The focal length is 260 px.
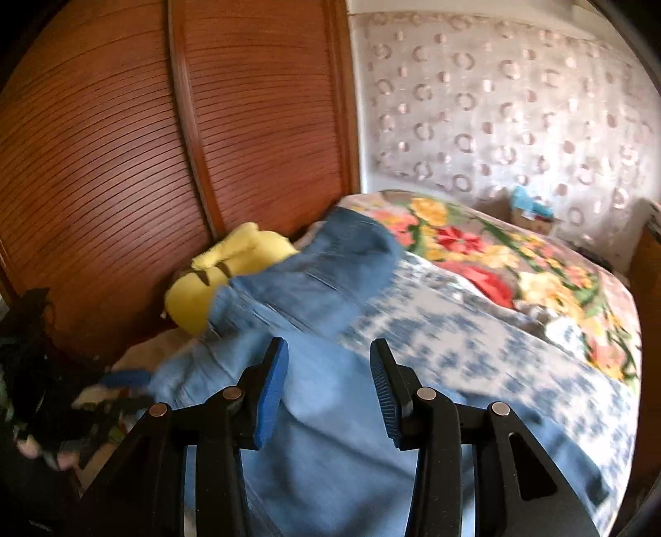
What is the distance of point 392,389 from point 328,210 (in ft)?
3.708

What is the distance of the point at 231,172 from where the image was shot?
719 millimetres

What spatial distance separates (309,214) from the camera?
1.077 meters

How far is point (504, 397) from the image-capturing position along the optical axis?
0.968 ft

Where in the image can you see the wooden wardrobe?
(165, 144)

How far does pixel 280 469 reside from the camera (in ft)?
0.748

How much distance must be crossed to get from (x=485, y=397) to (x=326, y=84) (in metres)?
1.138

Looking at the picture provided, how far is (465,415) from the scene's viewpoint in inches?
2.62

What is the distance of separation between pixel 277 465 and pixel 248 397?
0.247m

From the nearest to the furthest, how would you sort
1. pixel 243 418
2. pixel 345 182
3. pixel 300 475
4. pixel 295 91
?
pixel 243 418, pixel 300 475, pixel 295 91, pixel 345 182

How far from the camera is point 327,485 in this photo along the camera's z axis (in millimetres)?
215

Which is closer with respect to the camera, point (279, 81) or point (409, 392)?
point (409, 392)

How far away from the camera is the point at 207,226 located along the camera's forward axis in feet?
2.326

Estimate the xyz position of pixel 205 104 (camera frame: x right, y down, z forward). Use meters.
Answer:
(-0.345, -0.460, 0.544)

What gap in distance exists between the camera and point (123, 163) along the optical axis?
43.2 cm

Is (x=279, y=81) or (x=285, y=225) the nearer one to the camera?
(x=279, y=81)

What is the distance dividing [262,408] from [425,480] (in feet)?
0.181

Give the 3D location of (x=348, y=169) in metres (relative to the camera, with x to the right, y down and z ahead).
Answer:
(0.086, -0.480, 1.177)
